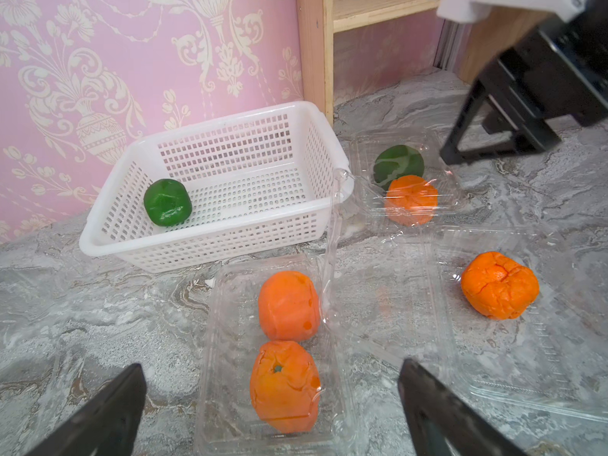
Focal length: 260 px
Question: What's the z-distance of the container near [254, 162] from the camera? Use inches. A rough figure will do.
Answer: It's about 20 in away.

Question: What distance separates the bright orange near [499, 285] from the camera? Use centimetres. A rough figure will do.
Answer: It's about 26 cm away.

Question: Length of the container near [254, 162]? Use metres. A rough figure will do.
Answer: Around 0.35 m long.

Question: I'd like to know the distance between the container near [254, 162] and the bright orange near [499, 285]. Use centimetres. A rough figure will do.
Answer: Looks like 41 cm.

